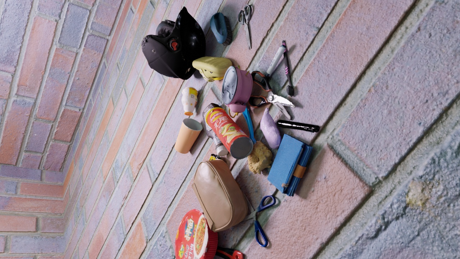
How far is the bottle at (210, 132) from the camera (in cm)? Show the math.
Edge pixels: (212, 103), (220, 156)
Physical span ≈ 18.3 cm
Span in pixels = √((220 - 212)² + (156 - 103)²) = 54 px
Focal length ≈ 330 px
Depth = focal length × physical span / span in pixels = 330 × 18.3 / 54 = 111.8 cm
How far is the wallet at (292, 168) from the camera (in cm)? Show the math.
Edge pixels: (299, 140), (279, 190)
Physical span ≈ 13.4 cm
Span in pixels = √((299 - 279)² + (190 - 140)²) = 54 px
Depth = focal length × physical span / span in pixels = 330 × 13.4 / 54 = 81.9 cm
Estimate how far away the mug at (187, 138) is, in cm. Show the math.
Edge pixels: (196, 120), (177, 151)
Physical span ≈ 13.7 cm
Span in pixels = √((196 - 177)² + (151 - 120)²) = 36 px
Depth = focal length × physical span / span in pixels = 330 × 13.7 / 36 = 125.6 cm
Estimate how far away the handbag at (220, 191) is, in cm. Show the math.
Edge pixels: (204, 160), (232, 226)
Physical span ≈ 21.0 cm
Span in pixels = √((232 - 204)² + (226 - 160)²) = 72 px
Depth = focal length × physical span / span in pixels = 330 × 21.0 / 72 = 96.2 cm
